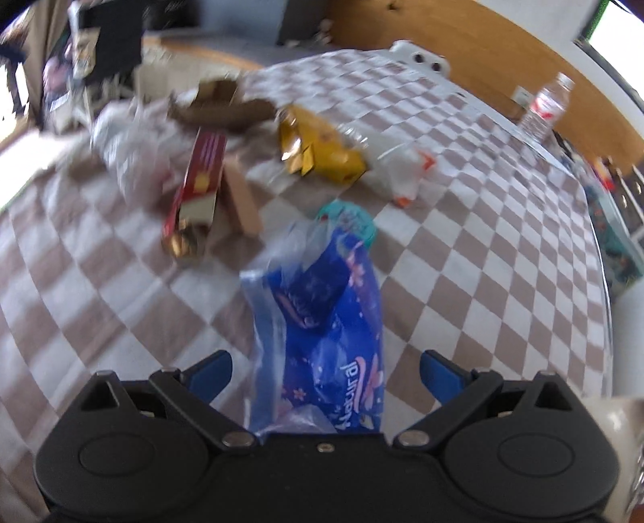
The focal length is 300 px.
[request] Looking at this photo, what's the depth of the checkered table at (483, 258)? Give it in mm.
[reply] 280 mm.
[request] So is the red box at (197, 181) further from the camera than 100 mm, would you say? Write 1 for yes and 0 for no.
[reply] 1
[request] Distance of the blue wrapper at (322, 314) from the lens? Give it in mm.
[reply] 146 mm.
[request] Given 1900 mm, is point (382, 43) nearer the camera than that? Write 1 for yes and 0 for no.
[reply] 1
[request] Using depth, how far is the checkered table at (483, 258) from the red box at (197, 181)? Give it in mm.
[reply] 269 mm.
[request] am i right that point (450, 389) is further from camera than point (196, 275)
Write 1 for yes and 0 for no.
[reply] 0
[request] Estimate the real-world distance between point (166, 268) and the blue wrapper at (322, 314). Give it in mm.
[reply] 119 mm.
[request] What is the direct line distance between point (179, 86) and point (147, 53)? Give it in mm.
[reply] 359 mm.
